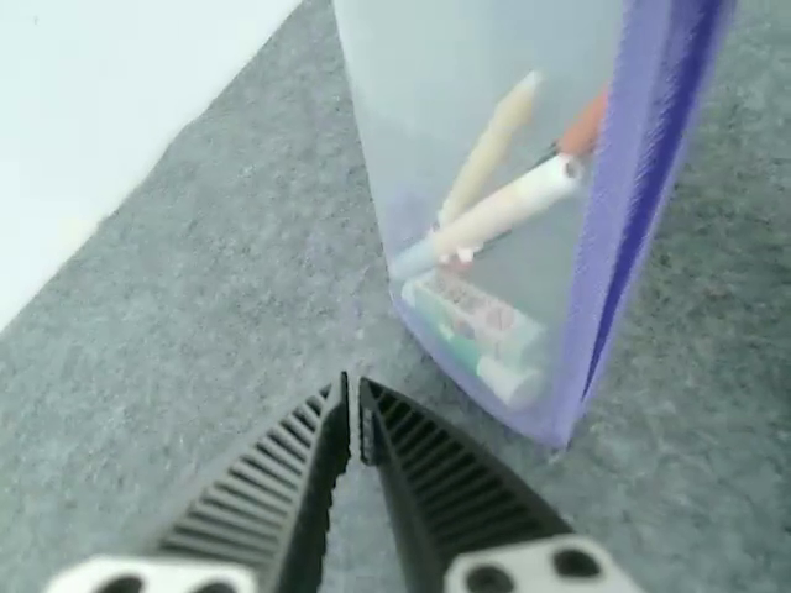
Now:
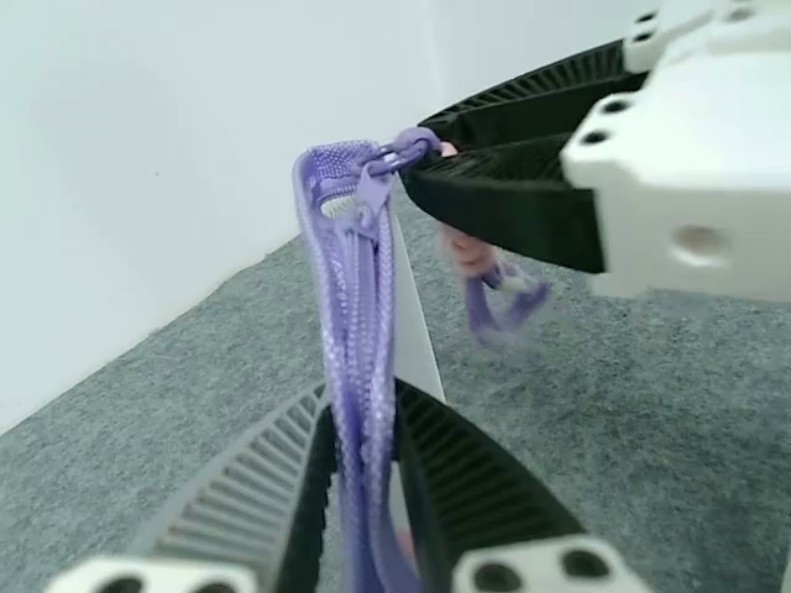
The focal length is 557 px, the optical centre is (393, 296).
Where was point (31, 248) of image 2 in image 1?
out of view
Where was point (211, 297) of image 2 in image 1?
[159, 165]
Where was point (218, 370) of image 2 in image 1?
[182, 253]
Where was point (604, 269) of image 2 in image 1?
moved
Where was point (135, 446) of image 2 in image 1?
[110, 360]
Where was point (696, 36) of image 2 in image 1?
out of view
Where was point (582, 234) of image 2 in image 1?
moved
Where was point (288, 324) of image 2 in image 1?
[252, 184]
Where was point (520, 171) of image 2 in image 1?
moved
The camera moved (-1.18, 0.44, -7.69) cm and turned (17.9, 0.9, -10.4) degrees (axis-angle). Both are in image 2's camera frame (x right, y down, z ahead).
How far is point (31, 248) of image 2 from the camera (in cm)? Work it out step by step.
In image 1: out of view, so can't triangulate
Estimated depth ≈ 43.2 cm
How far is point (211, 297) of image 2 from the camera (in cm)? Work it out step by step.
In image 1: (159, 165)
Lens distortion: small
Corrected for the turn = (159, 165) rotated by (-17.9, -0.9, 10.4) degrees = (168, 301)
Disparity in x = 168 − 211 = -43 px
Pixels from centre = 168 − 393 = -225 px
Depth = (focal length × move right − pixels from centre × move ahead) / disparity = (557 × (-1.18) − (-225) × (-7.69)) / (-43) = (-657.26 − 1730.25) / (-43) = -2387.51 / (-43) = 55.5 cm
